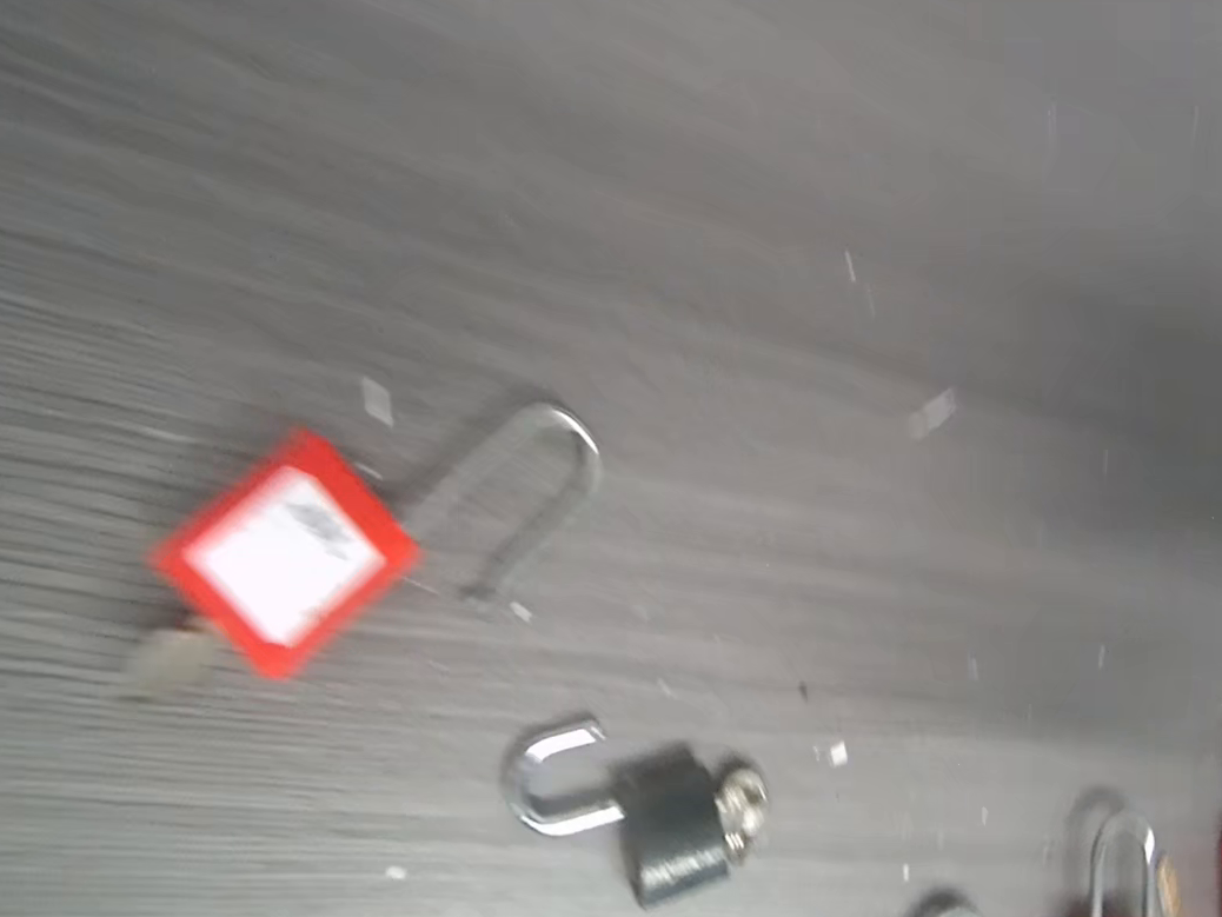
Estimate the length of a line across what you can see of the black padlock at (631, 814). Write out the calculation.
True size ≈ 8.2 cm
Opposite edges: (503, 776), (748, 850)
Size in the image = √((748 − 503)² + (850 − 776)²) = 256 px
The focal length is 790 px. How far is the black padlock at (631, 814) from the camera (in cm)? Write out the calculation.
Distance = focal length × true size ÷ size in the image = 790 × 8.2 ÷ 256 = 25.3 cm
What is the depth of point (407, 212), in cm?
22.5
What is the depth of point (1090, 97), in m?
0.321
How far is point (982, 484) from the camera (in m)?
0.291
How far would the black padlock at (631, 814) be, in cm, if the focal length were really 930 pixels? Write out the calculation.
Distance = focal length × true size ÷ size in the image = 930 × 8.2 ÷ 256 = 29.8 cm
